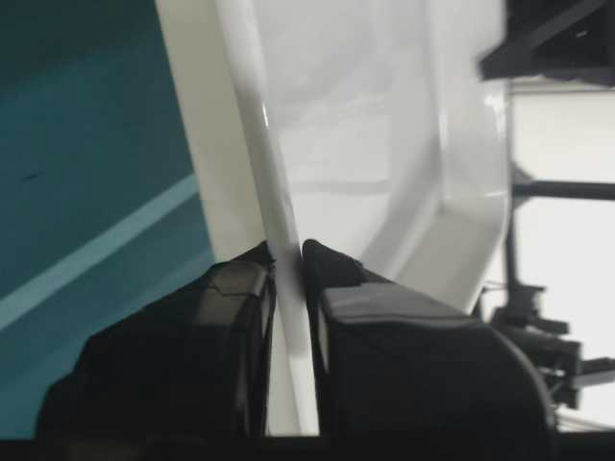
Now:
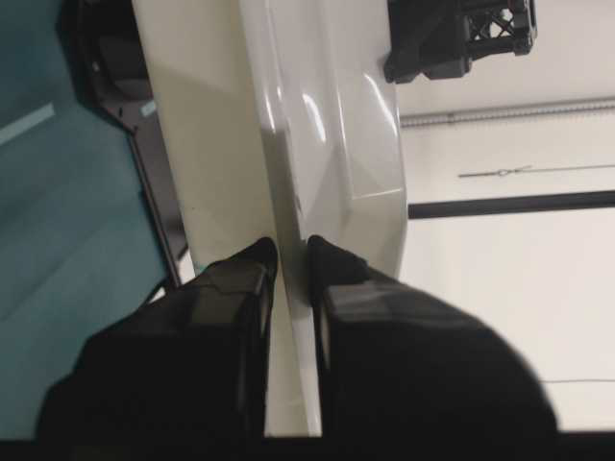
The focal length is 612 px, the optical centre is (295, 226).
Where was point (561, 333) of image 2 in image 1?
out of view
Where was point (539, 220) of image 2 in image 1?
out of view
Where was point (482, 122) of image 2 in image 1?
out of view
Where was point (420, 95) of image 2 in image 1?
out of view
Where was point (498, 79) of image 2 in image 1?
out of view
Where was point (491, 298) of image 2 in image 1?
out of view
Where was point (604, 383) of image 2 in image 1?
out of view
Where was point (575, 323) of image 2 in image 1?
out of view
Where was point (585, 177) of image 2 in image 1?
out of view
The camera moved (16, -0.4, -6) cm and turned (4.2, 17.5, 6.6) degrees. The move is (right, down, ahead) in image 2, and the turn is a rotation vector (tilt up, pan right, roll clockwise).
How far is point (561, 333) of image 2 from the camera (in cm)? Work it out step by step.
Match in image 1: out of view, so can't triangulate
Depth ≈ 148.3 cm
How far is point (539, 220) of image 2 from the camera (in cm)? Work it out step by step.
Match in image 1: out of view, so can't triangulate
Depth ≈ 138.4 cm
